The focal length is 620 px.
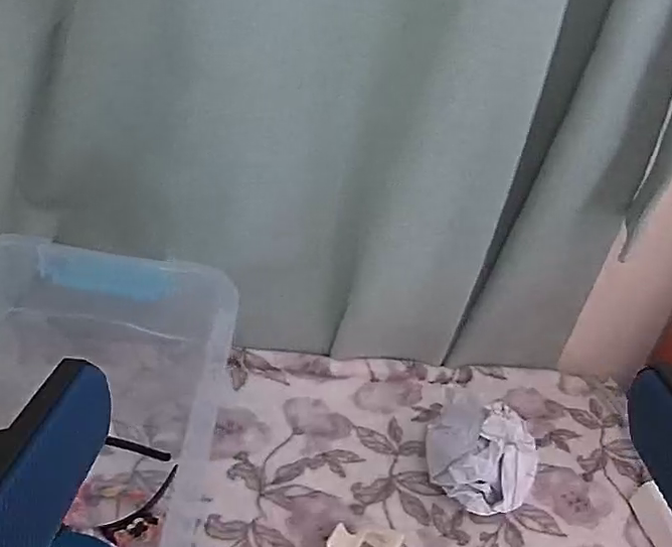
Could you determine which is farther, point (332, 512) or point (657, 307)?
point (657, 307)

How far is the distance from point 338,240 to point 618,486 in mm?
334

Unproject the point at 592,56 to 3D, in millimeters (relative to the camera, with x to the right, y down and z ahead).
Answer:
(181, -149, 390)

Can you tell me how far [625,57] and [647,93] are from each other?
42 millimetres

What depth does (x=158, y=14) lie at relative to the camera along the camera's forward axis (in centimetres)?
36.5

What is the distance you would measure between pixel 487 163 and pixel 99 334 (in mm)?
324

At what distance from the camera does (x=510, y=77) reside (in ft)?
1.278

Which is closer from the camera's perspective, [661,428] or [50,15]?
[661,428]

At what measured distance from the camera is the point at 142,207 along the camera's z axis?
46.7 centimetres

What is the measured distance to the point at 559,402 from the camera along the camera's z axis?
57.9 centimetres

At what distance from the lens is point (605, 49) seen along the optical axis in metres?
0.379

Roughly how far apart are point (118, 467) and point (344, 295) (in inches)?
9.62

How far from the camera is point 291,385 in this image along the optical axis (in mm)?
568

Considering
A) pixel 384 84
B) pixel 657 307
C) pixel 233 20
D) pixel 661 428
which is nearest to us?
pixel 661 428

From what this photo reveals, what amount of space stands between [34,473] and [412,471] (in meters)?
0.451

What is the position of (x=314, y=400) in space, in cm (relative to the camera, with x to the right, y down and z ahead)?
(-2.0, 11.6, 55.7)

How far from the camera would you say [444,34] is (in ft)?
1.233

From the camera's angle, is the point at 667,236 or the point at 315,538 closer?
the point at 315,538

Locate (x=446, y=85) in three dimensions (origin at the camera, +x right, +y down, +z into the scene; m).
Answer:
(0.073, -0.124, 0.393)

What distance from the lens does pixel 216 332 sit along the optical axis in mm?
378

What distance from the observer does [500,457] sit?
0.465 meters

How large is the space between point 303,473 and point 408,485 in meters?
0.086

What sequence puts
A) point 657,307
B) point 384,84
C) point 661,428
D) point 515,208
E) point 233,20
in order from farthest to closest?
point 657,307 > point 515,208 > point 384,84 > point 233,20 > point 661,428
